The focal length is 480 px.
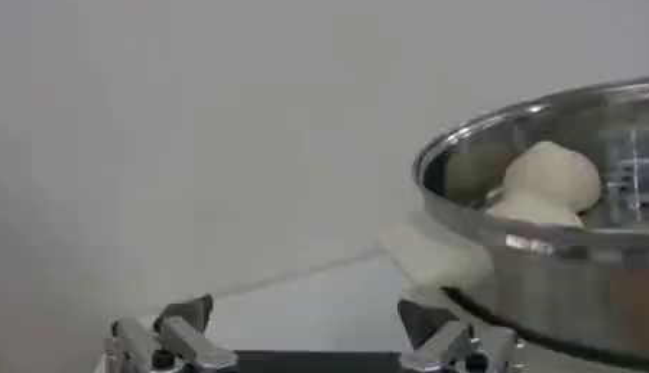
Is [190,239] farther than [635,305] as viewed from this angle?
Yes

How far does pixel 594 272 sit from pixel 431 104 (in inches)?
18.16

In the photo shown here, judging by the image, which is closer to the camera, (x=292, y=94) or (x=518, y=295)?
(x=518, y=295)

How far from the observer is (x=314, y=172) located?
0.68 meters

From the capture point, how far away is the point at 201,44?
608 mm

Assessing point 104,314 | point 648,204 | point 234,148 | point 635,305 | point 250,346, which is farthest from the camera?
point 104,314

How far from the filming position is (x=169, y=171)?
65.9cm

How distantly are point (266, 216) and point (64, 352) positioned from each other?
0.41m

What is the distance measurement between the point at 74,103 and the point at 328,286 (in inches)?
16.96

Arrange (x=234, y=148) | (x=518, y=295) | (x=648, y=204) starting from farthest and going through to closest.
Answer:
(x=234, y=148) > (x=648, y=204) > (x=518, y=295)

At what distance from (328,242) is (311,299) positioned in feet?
0.32

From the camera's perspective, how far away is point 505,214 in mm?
327

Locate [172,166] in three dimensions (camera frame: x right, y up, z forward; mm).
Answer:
(-215, 27, 658)

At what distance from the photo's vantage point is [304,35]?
0.62 meters

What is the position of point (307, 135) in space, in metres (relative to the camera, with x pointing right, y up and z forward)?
(-0.026, 0.071, 0.659)

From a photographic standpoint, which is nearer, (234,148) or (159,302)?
(234,148)

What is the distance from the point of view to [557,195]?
38.7 centimetres

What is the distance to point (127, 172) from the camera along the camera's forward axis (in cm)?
65.4

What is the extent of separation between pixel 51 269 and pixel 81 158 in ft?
0.62

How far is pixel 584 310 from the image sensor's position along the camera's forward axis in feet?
0.77

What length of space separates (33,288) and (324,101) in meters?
0.53

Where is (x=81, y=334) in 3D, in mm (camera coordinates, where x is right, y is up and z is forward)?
(-389, -238, 729)

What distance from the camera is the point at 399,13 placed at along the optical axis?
61.7cm
